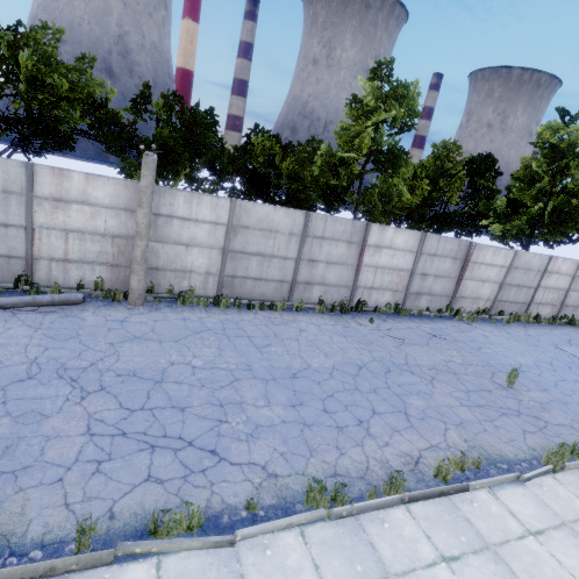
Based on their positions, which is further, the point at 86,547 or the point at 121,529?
the point at 121,529

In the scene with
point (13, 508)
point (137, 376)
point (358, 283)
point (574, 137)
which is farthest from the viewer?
point (574, 137)

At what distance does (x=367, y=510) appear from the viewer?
610 centimetres

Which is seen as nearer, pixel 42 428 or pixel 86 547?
pixel 86 547

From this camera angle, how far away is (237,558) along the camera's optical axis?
198 inches

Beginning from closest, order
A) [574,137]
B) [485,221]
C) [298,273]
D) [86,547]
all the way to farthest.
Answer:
[86,547], [298,273], [574,137], [485,221]

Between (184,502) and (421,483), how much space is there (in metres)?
4.30

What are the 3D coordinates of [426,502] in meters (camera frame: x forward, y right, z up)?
(6.56, 2.42, -3.77)

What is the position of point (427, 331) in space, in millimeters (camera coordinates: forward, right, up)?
(15155, 5667, -1737)

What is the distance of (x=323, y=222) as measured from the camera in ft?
48.0

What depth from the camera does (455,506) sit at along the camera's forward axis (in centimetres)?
662

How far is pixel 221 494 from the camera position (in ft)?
19.4

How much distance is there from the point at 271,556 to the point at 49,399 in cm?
502

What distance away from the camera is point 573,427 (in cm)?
1016

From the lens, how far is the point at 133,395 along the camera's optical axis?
7.77m

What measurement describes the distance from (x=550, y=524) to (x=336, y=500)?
4015mm

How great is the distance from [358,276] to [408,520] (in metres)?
10.8

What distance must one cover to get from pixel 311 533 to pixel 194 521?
1726 millimetres

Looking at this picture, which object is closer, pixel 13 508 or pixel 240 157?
pixel 13 508

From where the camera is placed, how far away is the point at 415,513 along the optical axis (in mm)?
6302

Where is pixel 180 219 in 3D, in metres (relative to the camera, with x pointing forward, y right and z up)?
(12.57, -3.64, 2.37)

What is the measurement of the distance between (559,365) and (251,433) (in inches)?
536

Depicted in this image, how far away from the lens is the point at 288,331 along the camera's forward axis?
40.8 ft
